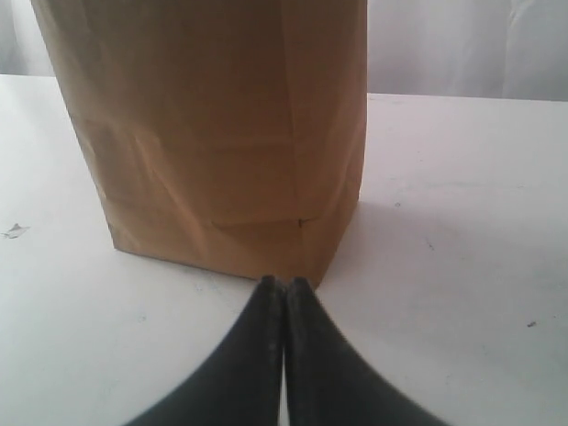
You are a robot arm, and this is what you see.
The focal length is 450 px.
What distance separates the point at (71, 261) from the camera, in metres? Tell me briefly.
The z-distance from the camera to the point at (71, 261) is 0.45 metres.
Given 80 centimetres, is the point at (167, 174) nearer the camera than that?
yep
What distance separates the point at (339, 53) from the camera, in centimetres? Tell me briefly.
The point at (339, 53) sits 30 centimetres from the camera.
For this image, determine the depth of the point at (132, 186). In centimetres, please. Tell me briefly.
The point at (132, 186) lies at roughly 38 centimetres from the camera.
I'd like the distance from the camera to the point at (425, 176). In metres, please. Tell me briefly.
Seen from the camera, the point at (425, 176) lies at a depth of 0.51 metres.
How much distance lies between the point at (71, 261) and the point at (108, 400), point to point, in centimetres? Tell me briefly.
distance from the point at (71, 261) to the point at (108, 400) is roughly 18 centimetres
